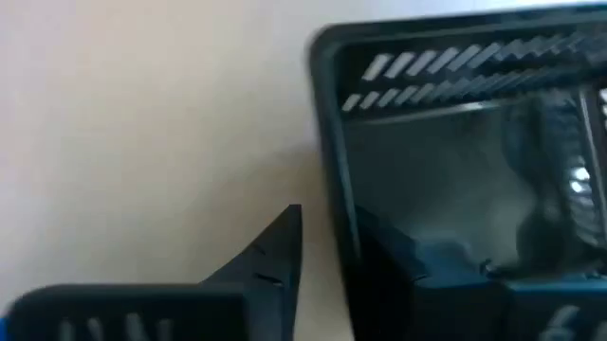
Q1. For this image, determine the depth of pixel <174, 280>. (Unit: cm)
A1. 10.8

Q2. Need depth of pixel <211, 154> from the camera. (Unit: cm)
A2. 11.2

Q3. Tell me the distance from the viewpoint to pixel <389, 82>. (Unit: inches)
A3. 3.6

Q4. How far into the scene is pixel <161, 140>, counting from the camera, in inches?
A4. 4.3

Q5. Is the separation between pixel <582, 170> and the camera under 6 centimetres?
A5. no

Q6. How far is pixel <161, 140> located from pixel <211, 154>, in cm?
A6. 1.8

